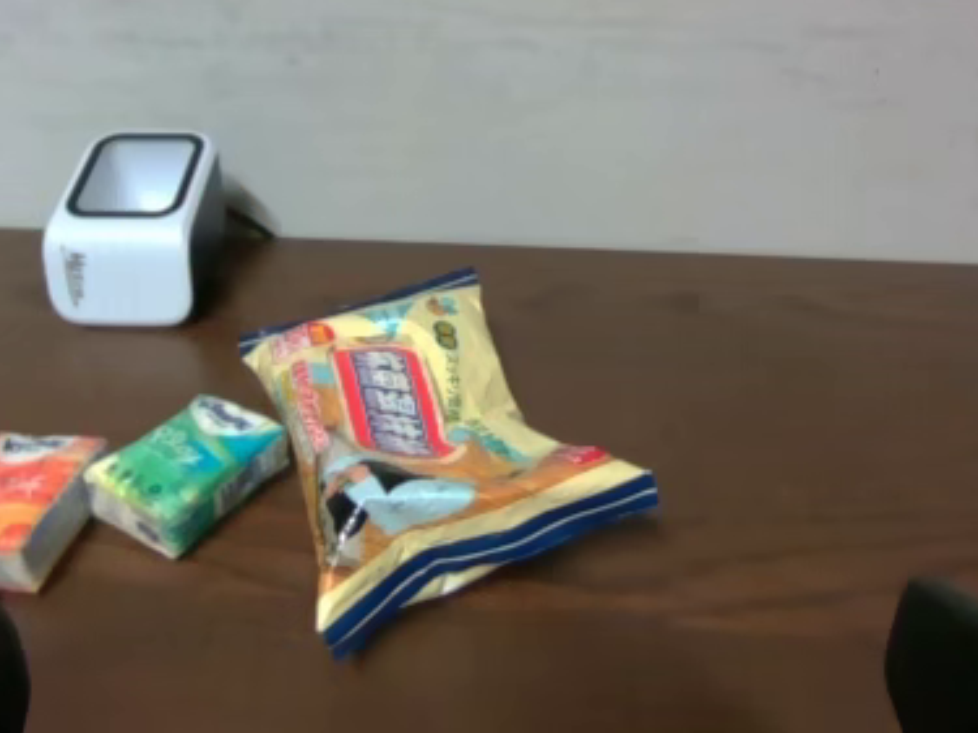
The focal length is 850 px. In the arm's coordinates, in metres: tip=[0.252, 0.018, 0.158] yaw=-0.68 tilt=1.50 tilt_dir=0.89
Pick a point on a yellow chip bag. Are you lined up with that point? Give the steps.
Yellow chip bag: at (423, 447)
Where the gripper would land if lowered straight down: below the picture
Error right in the picture ≈ -0.011 m
Error up in the picture ≈ 0.223 m
Picture right, in the arm's axes = (cos(yaw), sin(yaw)) = (cos(-0.68), sin(-0.68)) = (0.778, -0.629)
Picture up, in the arm's axes = (-sin(yaw), cos(yaw)) = (0.629, 0.778)
Move = error right × picture right + error up × picture up = -0.011 × (0.778, -0.629) + 0.223 × (0.629, 0.778) = (0.132, 0.180) m
Goal = tip + move = (0.252, 0.018) + (0.132, 0.180) = (0.384, 0.198) m
Distance to move = √(0.132² + 0.180²) = 0.223 m
Lined up (within 0.02 m)? 0.223 ≥ 0.02, so no
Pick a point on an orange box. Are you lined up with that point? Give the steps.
Orange box: at (6, 512)
Where the gripper would land if lowered straight down: below the picture
Error right in the picture ≈ -0.169 m
Error up in the picture ≈ 0.186 m
Picture right, in the arm's axes = (cos(yaw), sin(yaw)) = (cos(-0.68), sin(-0.68)) = (0.778, -0.629)
Picture up, in the arm's axes = (-sin(yaw), cos(yaw)) = (0.629, 0.778)
Move = error right × picture right + error up × picture up = -0.169 × (0.778, -0.629) + 0.186 × (0.629, 0.778) = (-0.014, 0.251) m
Goal = tip + move = (0.252, 0.018) + (-0.014, 0.251) = (0.238, 0.269) m
Distance to move = √((-0.014)² + 0.251²) = 0.251 m
Lined up (within 0.02 m)? 0.251 ≥ 0.02, so no
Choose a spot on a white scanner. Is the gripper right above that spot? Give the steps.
White scanner: at (136, 230)
Where the gripper would land if lowered straight down: below the picture
Error right in the picture ≈ -0.178 m
Error up in the picture ≈ 0.392 m
Picture right, in the arm's axes = (cos(yaw), sin(yaw)) = (cos(-0.68), sin(-0.68)) = (0.778, -0.629)
Picture up, in the arm's axes = (-sin(yaw), cos(yaw)) = (0.629, 0.778)
Move = error right × picture right + error up × picture up = -0.178 × (0.778, -0.629) + 0.392 × (0.629, 0.778) = (0.108, 0.417) m
Goal = tip + move = (0.252, 0.018) + (0.108, 0.417) = (0.360, 0.435) m
Distance to move = √(0.108² + 0.417²) = 0.431 m
Lined up (within 0.02 m)? 0.431 ≥ 0.02, so no
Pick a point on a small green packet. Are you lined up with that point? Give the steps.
Small green packet: at (202, 473)
Where the gripper would land if lowered straight down: below the picture
Error right in the picture ≈ -0.100 m
Error up in the picture ≈ 0.212 m
Picture right, in the arm's axes = (cos(yaw), sin(yaw)) = (cos(-0.68), sin(-0.68)) = (0.778, -0.629)
Picture up, in the arm's axes = (-sin(yaw), cos(yaw)) = (0.629, 0.778)
Move = error right × picture right + error up × picture up = -0.100 × (0.778, -0.629) + 0.212 × (0.629, 0.778) = (0.056, 0.228) m
Goal = tip + move = (0.252, 0.018) + (0.056, 0.228) = (0.308, 0.246) m
Distance to move = √(0.056² + 0.228²) = 0.235 m
Lined up (within 0.02 m)? 0.235 ≥ 0.02, so no
